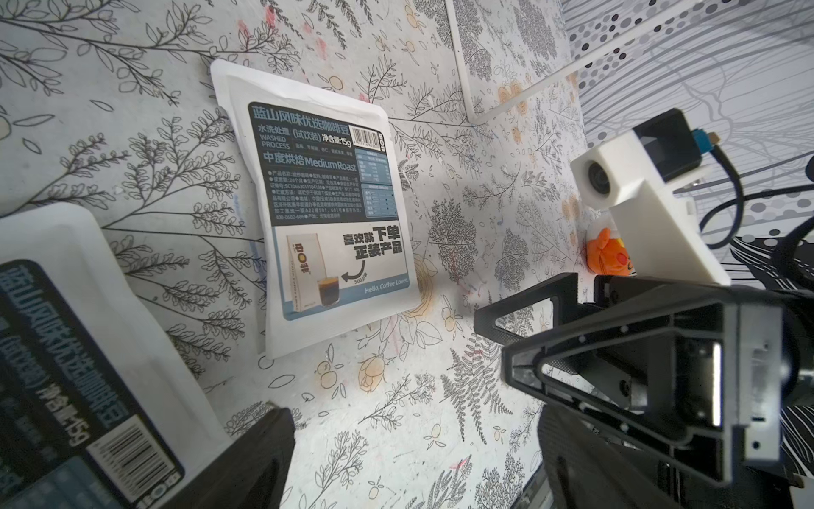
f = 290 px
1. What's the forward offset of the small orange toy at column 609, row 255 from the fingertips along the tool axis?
about 0.303 meters
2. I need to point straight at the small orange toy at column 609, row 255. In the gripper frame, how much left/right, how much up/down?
right by 0.283 meters, then down by 0.096 meters
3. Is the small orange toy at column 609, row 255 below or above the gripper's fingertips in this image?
above
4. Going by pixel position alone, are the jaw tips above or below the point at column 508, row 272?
below
